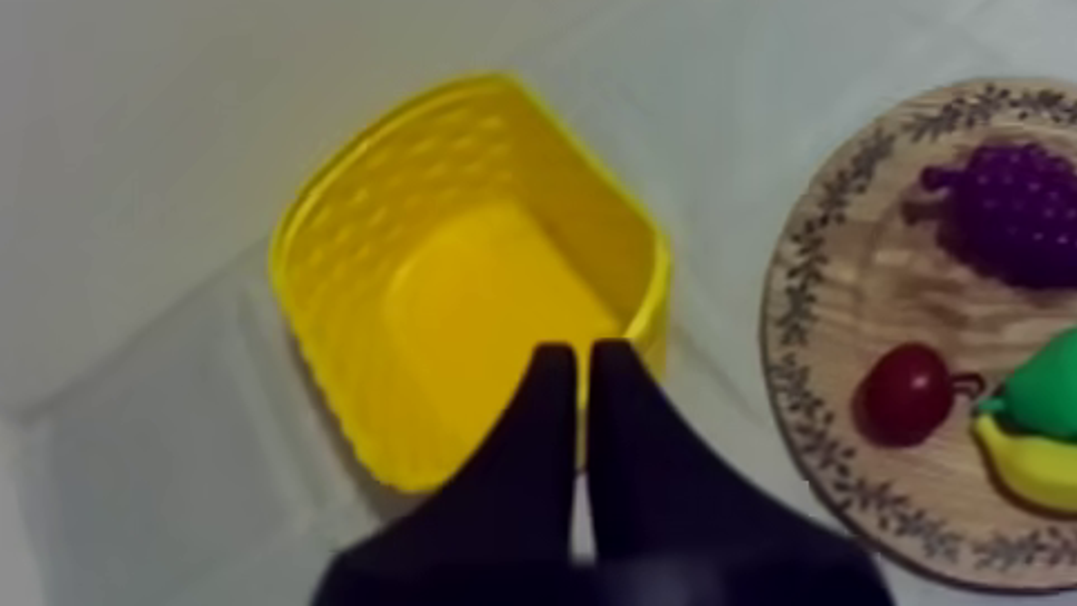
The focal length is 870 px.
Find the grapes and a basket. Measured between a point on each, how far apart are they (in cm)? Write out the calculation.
Grapes: at (1033, 213), depth ≈ 43.1 cm
Basket: at (456, 282), depth ≈ 58.1 cm
Offset in the image plane ≈ 33.7 cm
Depth offset = 58.1 - 43.1 = 15.0 cm
Total distance = √(offset in the image plane² + depth offset²) = √(33.7² + 15.0²) = 36.9 cm
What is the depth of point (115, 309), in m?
0.63
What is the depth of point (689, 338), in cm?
51.5
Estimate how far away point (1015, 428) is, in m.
0.41
